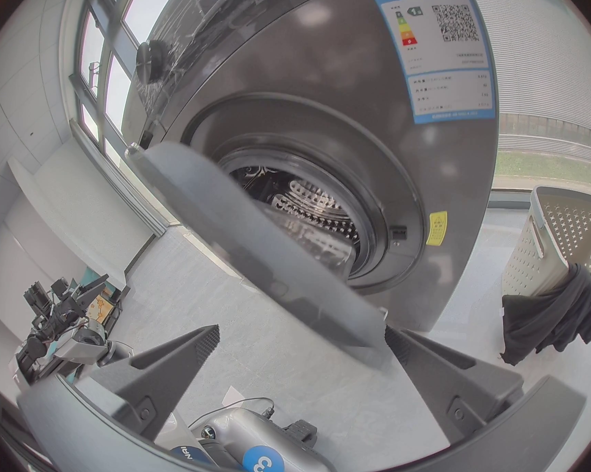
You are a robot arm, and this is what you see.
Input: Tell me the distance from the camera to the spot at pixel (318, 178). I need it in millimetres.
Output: It's roughly 194mm from the lens.
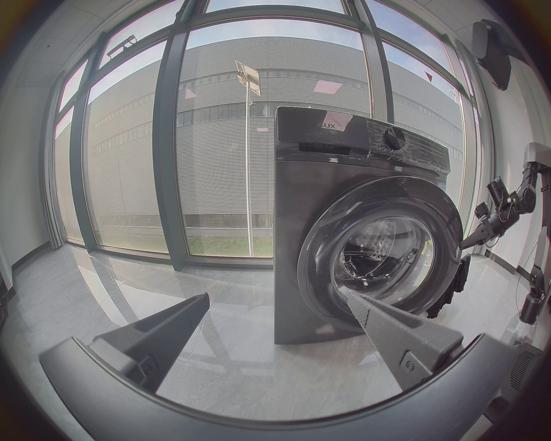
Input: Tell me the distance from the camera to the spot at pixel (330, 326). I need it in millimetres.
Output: It's roughly 475mm from the lens.
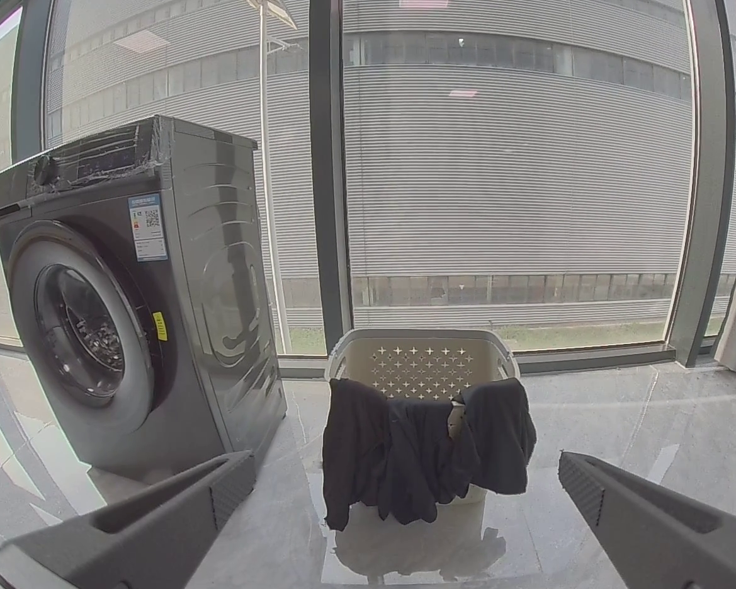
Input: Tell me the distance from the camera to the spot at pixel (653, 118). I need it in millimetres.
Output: It's roughly 859mm from the lens.
